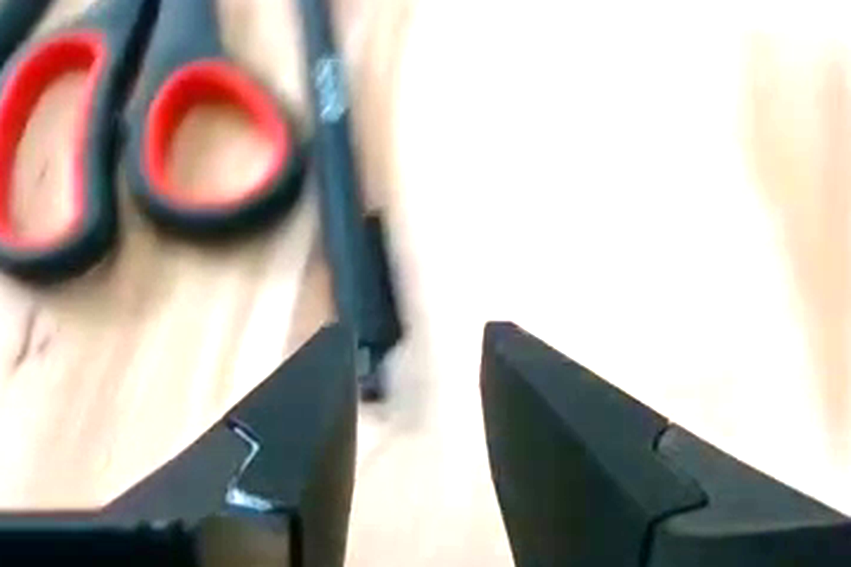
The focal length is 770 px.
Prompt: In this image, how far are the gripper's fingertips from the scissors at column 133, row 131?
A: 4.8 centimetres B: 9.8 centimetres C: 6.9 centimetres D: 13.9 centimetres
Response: B

